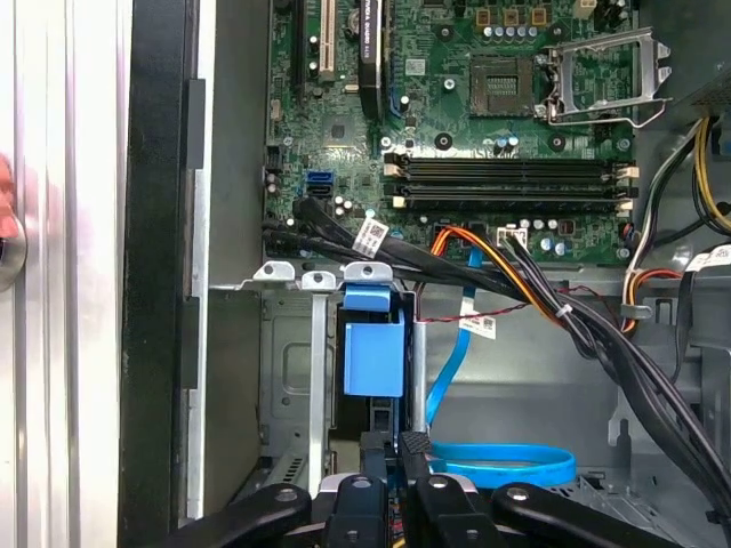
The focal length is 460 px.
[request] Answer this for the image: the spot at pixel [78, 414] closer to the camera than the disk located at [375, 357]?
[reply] No.
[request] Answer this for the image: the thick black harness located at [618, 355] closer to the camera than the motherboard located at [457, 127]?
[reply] Yes.
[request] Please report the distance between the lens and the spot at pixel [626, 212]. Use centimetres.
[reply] 30.0cm.
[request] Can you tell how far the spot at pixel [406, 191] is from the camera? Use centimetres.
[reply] 29.6cm.
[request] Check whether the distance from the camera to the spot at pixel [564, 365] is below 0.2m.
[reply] No.
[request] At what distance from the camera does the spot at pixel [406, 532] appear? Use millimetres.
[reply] 122mm.
